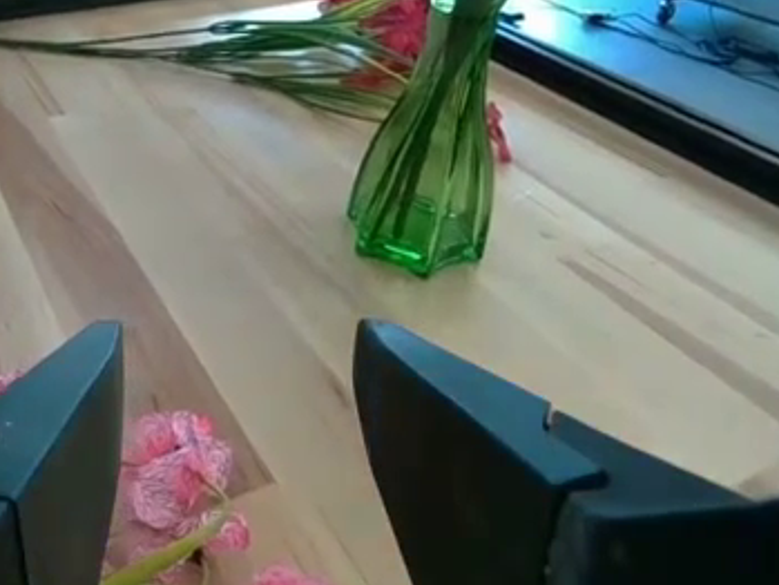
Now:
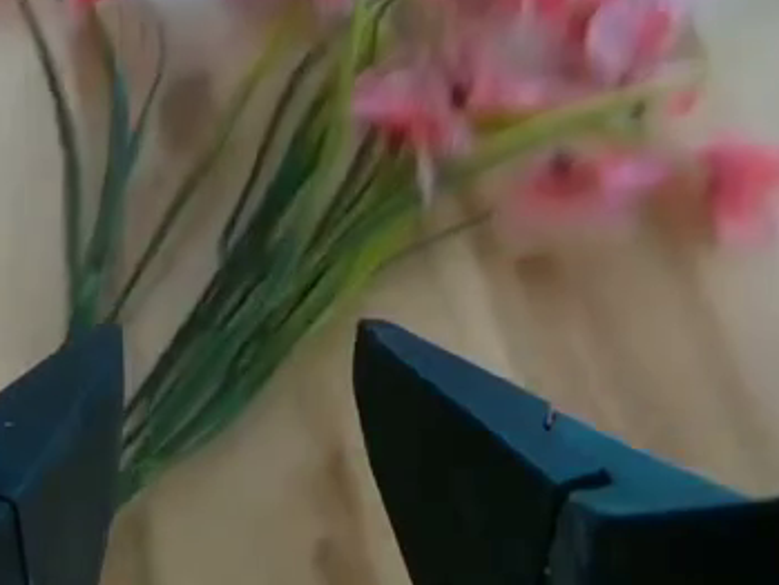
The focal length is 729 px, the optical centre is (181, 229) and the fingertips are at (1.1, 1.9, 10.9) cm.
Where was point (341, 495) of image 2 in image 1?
out of view
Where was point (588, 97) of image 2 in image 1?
[152, 549]
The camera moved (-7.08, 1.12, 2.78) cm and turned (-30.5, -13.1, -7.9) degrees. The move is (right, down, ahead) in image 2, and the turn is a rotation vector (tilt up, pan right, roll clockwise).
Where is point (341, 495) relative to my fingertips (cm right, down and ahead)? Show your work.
In image 1: out of view, so can't triangulate
Depth by eye ≈ 16.4 cm
Right of the camera = (x − centre x) × depth ÷ focal length = (341 − 181) × 16.4 ÷ 729 = 3.6 cm
Down from the camera = (y − centre y) × depth ÷ focal length = (495 − 229) × 16.4 ÷ 729 = 6.0 cm
Offset = (right, down, depth) − fingertips = (3.6, 6.0, 16.4) − (1.1, 1.9, 10.9) = (2.5, 4.1, 5.5) cm
Between the fingers? no
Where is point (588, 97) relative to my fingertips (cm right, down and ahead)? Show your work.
In image 1: (152, 549)
Lens distortion: small
Without the rotation = (152, 549) rotated by (30.5, 13.1, 7.9) degrees = (305, 148)
Shift in x = 305 − 588 = -283 px
Pixels from centre = 305 − 181 = 124 px
Depth = (focal length × move right − pixels from centre × move ahead) ÷ shift = (729 × (-7.08) − 124 × 2.78) ÷ (-283) = (-5161.32 − 344.72) ÷ (-283) = -5506.04 ÷ (-283) = 19.5 cm
Right of the camera = (x − centre x) × depth ÷ focal length = (588 − 181) × 19.5 ÷ 729 = 10.9 cm
Down from the camera = (y − centre y) × depth ÷ focal length = (97 − 229) × 19.5 ÷ 729 = -3.5 cm
Offset = (right, down, depth) − fingertips = (10.9, -3.5, 19.5) − (1.1, 1.9, 10.9) = (9.8, -5.4, 8.6) cm
Between the fingers? no
